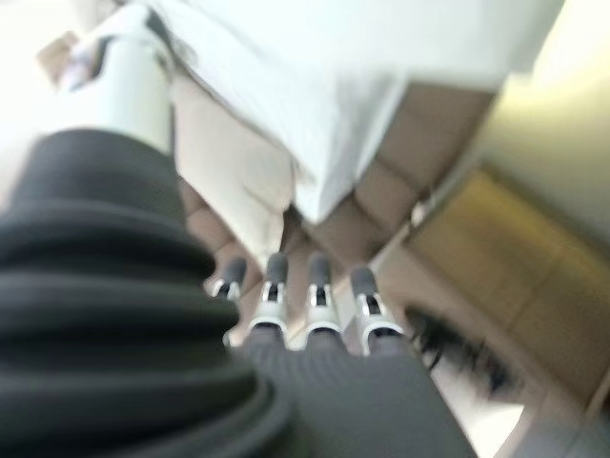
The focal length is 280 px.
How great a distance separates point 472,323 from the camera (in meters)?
0.636

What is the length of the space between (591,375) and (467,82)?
59.6 cm

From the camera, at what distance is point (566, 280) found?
22.39 inches

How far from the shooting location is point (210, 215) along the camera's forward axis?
3.503ft

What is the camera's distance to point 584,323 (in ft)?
1.778

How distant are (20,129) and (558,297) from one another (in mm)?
2287

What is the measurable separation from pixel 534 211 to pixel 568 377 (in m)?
0.340

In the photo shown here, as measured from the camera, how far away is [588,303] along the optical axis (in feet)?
1.806

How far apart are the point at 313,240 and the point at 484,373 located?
22.04 inches

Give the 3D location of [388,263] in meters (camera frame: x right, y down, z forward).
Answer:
(0.299, 0.072, 0.750)

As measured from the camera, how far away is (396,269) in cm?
73.8

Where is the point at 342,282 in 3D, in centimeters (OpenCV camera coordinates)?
(21.0, 14.6, 88.8)

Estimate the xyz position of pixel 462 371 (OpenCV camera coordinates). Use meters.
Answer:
(0.517, 0.371, 0.775)

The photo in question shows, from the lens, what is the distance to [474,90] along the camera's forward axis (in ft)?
1.474

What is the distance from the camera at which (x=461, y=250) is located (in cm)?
62.6

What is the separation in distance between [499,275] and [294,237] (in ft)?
1.782

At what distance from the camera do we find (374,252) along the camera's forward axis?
0.867 m

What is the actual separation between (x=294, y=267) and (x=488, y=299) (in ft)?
1.672
